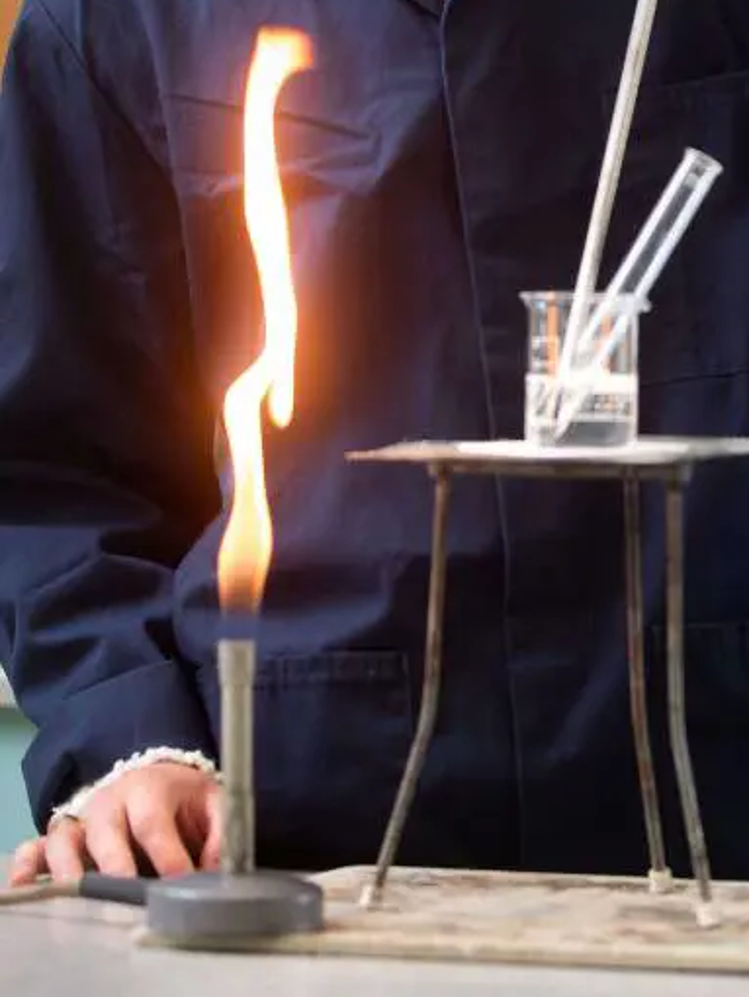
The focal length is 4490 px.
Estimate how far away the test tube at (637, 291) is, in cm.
218.5
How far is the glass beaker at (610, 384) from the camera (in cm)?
207.2
